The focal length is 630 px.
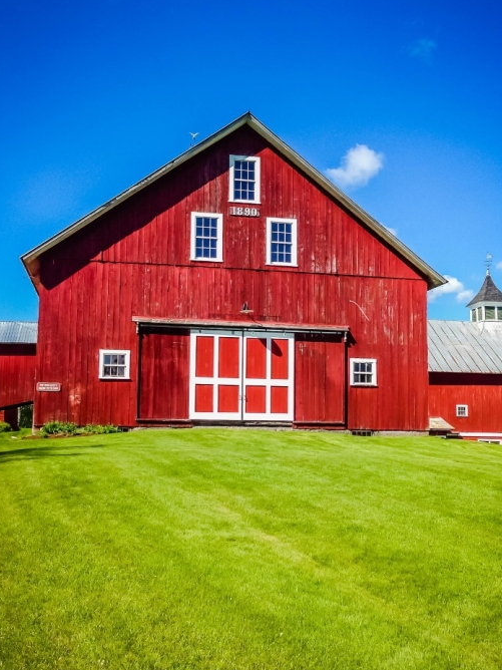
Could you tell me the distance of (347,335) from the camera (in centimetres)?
2122

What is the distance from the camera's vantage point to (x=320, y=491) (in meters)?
10.7

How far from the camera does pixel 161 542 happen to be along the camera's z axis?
7949mm

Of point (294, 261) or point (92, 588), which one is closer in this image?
point (92, 588)

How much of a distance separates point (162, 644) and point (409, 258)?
18.3 meters

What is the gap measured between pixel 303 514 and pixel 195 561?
242 centimetres

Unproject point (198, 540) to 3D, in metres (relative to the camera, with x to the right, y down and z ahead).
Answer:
(-0.66, 2.59, 8.05)

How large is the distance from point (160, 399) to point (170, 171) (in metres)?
7.48

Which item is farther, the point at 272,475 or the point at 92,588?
the point at 272,475

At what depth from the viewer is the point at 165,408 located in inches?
797

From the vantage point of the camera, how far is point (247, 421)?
20492mm

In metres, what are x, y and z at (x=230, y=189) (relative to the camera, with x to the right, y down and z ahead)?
(-0.67, -4.92, 21.29)

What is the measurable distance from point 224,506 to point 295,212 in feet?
45.2

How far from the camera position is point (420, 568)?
731cm

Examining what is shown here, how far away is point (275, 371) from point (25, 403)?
16339mm

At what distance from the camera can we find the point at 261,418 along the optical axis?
2055 centimetres

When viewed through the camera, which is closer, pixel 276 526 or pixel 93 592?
pixel 93 592

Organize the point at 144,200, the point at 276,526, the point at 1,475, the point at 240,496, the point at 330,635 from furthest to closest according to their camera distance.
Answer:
the point at 144,200, the point at 1,475, the point at 240,496, the point at 276,526, the point at 330,635

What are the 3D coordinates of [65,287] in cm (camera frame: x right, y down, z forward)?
(-583, -151, 2013)

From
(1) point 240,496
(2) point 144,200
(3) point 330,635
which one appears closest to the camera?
(3) point 330,635

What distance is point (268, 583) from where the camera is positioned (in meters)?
6.80

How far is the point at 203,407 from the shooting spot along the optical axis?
66.8 ft

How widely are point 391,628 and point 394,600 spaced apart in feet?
2.05
